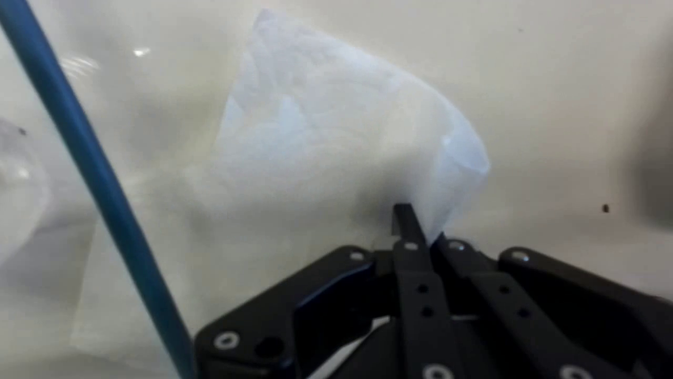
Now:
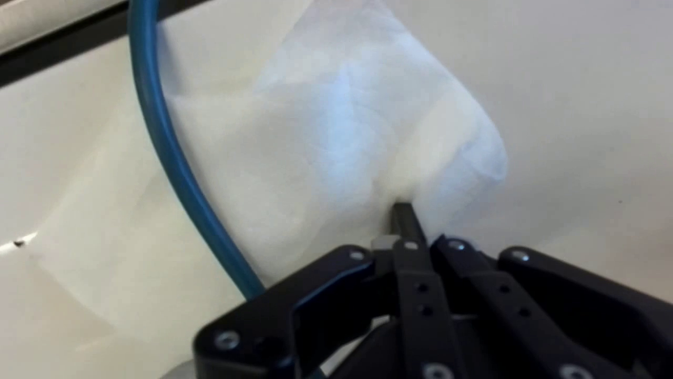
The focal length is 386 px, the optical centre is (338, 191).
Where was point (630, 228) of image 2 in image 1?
[524, 73]
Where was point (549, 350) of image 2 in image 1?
on the gripper
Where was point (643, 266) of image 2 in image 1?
[525, 127]
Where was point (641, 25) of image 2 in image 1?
out of view
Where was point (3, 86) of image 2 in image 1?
out of view
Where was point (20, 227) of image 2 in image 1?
out of view
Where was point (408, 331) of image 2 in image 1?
on the gripper
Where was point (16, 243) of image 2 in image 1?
out of view
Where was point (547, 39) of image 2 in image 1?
out of view
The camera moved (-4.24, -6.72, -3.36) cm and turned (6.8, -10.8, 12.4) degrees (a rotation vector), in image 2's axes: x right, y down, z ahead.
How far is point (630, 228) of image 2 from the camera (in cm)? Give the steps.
In image 1: (524, 73)
Lens distortion: small
Corrected for the turn = (524, 73) rotated by (-6.8, 10.8, -12.4) degrees = (585, 64)
Shift in y = 64 − 228 = -164 px
Pixels from centre = 64 − 191 = -127 px
Depth = (focal length × move down − pixels from centre × move ahead) ÷ shift = (386 × (-6.72) − (-127) × (-3.36)) ÷ (-164) = (-2593.92 − 426.72) ÷ (-164) = -3020.64 ÷ (-164) = 18.4 cm
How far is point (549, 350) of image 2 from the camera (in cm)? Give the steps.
In image 1: it moves with the camera, so can't triangulate
Depth by eye ≈ 7.4 cm
